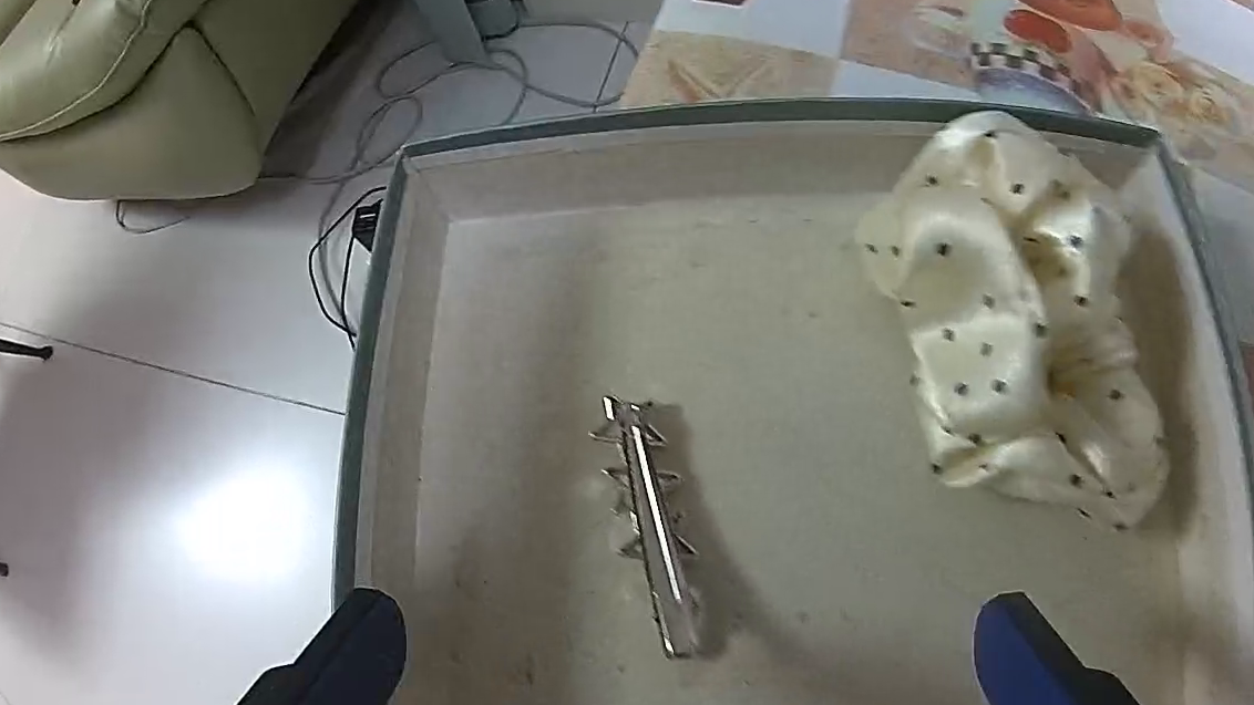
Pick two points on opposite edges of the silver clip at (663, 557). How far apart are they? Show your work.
True size ≈ 6.3 cm
Opposite edges: (619, 398), (691, 654)
Apparent size = √((691 − 619)² + (654 − 398)²) = 266 px
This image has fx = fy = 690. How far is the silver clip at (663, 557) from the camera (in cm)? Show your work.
Depth = focal length × true size ÷ apparent size = 690 × 6.3 ÷ 266 = 16.3 cm
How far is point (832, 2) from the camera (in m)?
0.21
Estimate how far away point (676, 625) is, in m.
0.15
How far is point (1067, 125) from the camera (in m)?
0.15
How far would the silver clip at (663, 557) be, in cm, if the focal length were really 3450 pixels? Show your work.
Depth = focal length × true size ÷ apparent size = 3450 × 6.3 ÷ 266 = 81.7 cm
